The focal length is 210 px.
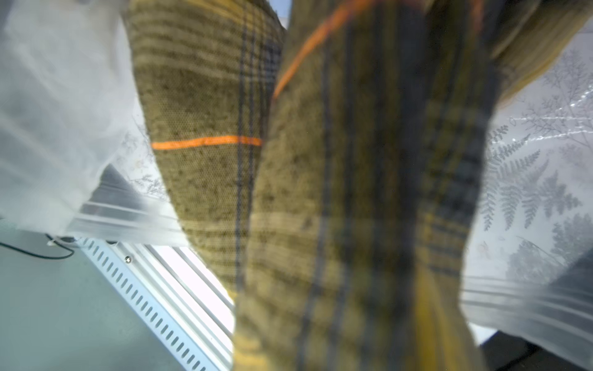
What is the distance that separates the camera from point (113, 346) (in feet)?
1.038

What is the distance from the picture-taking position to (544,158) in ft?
0.707

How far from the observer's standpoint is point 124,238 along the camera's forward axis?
305 millimetres

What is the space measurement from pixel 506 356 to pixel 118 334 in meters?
0.502

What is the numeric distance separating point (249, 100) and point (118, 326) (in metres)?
0.412

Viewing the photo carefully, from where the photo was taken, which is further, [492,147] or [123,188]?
[123,188]

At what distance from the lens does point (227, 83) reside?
3.26 inches

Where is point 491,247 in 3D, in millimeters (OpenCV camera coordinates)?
(211, 62, 227)

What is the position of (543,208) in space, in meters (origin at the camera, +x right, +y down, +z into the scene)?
(0.257, 0.021, 0.217)

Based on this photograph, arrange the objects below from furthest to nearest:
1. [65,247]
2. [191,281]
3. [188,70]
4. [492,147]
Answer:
[65,247] > [191,281] > [492,147] > [188,70]

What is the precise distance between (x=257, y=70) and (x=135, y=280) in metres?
0.357

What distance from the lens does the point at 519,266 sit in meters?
0.223

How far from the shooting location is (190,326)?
0.294 m

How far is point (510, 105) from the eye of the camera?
0.218m

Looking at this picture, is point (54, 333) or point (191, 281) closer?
point (191, 281)

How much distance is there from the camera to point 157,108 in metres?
0.080

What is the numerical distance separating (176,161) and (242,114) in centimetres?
3.2

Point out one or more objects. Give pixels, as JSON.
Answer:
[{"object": "zip strip", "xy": [128, 221]}, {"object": "plaid shirt", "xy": [321, 193]}]
